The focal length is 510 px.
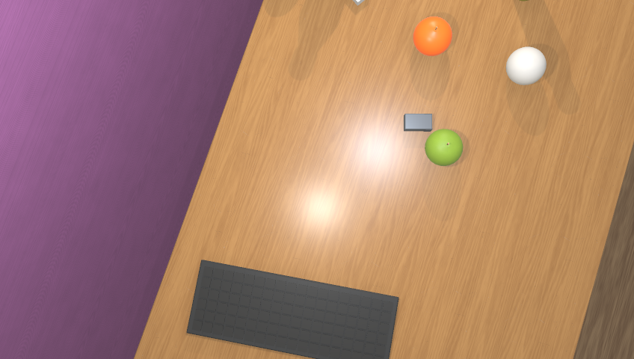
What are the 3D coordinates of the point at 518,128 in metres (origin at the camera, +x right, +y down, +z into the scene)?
(0.367, -0.093, 0.936)

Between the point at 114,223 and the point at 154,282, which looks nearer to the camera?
the point at 114,223

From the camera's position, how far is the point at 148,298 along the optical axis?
5.018 feet

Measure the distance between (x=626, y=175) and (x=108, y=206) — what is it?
1524 millimetres

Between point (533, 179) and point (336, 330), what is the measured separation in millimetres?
442

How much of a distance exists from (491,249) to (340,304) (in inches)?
11.24

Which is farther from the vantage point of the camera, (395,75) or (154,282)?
(154,282)

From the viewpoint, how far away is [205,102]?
4.816 ft

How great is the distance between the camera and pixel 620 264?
160.0 cm

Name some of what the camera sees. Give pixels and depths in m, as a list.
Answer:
- keyboard (291, 314): 0.901 m
- ball (525, 66): 0.884 m
- block (417, 122): 0.927 m

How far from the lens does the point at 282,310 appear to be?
905 mm

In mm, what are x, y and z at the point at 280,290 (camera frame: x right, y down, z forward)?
(-64, 196, 909)

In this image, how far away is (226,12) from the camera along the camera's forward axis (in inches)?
55.02

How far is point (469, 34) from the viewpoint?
0.960m

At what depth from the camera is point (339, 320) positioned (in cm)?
89.6

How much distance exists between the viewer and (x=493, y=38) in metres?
0.957

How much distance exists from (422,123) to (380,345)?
39.7 centimetres

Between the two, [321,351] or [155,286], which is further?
[155,286]
